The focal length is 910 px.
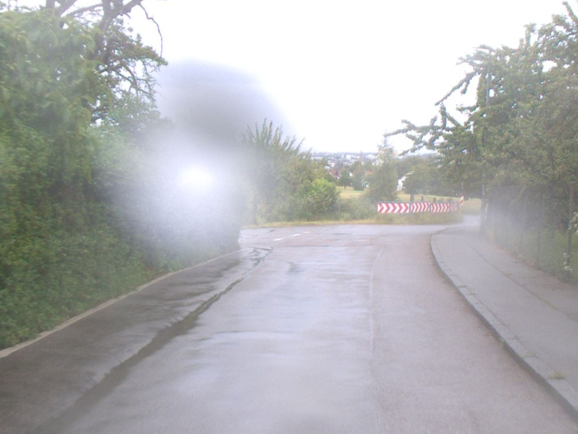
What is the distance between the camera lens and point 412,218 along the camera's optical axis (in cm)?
5254

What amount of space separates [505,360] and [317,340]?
203 cm

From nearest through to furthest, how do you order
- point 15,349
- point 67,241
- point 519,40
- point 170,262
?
1. point 15,349
2. point 67,241
3. point 170,262
4. point 519,40

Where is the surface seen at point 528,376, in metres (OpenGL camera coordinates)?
(1.99, -1.27, -7.58)

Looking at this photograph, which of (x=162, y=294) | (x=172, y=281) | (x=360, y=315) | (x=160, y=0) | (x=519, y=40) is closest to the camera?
(x=360, y=315)

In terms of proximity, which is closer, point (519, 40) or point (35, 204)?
point (35, 204)

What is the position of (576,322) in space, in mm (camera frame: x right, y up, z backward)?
(3111, -1086, -9812)

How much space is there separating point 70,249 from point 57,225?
0.51 metres

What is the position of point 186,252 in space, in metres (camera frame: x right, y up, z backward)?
(-1.96, -0.65, -17.60)

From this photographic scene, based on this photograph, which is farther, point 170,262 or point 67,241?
point 170,262

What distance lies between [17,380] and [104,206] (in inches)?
170

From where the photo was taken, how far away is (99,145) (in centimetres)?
1019

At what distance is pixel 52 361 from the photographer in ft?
25.4

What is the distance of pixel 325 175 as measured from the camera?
202ft

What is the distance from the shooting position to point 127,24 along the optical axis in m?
20.8

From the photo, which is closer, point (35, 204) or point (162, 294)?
point (35, 204)

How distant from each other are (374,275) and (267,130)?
5360 centimetres

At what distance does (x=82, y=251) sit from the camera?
34.2ft

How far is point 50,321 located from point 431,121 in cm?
2550

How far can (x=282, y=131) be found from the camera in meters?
69.2

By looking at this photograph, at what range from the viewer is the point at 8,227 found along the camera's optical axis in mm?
8098

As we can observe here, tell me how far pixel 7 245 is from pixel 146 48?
41.5ft

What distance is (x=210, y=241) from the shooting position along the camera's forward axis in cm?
2052
